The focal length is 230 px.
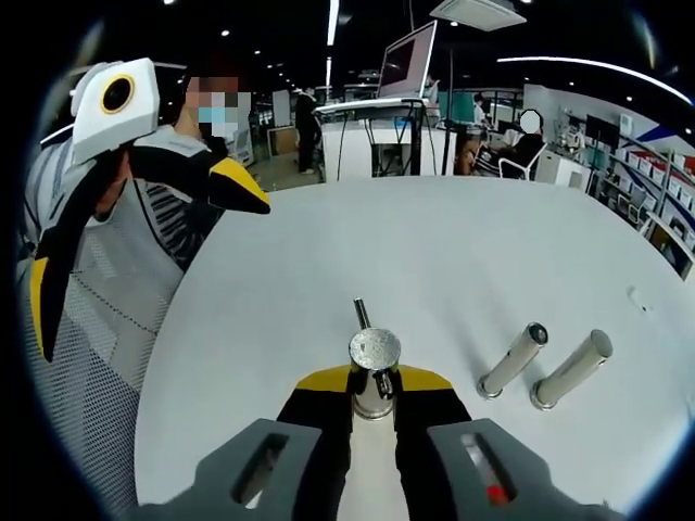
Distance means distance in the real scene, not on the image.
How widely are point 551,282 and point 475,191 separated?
26.8 cm

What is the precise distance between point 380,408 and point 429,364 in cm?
5.3

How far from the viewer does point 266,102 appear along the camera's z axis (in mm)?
3541

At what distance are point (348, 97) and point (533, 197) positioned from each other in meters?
5.001

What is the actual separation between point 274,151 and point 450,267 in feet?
17.470

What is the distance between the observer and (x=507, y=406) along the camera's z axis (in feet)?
0.344

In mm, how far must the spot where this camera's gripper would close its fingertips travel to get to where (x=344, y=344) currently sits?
34

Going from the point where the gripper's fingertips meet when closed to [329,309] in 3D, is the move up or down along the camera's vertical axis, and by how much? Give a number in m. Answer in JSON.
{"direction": "up", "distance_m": 0.027}

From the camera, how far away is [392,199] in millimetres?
362

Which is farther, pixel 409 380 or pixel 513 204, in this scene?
pixel 513 204

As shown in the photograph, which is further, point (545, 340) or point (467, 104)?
point (467, 104)

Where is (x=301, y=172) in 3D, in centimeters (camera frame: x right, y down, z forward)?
(-101.4, -157.6, 352.6)

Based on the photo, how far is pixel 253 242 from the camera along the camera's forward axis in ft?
0.890

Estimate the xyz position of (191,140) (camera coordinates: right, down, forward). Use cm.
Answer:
(-12.6, -9.3, 11.5)

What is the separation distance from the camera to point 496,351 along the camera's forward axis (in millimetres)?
140

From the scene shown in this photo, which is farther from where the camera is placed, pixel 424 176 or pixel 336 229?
pixel 424 176

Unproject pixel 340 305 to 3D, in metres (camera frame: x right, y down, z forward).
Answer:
(-0.018, 0.032, 0.185)

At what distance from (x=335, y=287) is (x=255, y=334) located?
80mm

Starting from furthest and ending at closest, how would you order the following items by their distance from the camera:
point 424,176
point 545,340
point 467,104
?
point 467,104 > point 424,176 > point 545,340

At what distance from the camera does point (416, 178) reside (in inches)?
18.01

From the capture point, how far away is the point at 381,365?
8.0cm

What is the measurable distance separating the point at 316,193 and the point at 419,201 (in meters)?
0.181

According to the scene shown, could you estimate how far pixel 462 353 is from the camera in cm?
14.3

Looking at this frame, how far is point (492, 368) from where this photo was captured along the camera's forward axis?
130mm

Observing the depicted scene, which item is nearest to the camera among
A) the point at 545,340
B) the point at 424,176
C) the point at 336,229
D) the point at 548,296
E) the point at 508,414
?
the point at 545,340

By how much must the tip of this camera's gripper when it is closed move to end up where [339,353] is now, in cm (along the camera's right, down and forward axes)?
(-2.0, -0.2, 2.4)

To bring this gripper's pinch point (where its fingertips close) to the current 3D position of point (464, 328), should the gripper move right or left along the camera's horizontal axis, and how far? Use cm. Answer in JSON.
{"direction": "right", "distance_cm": 7.4}
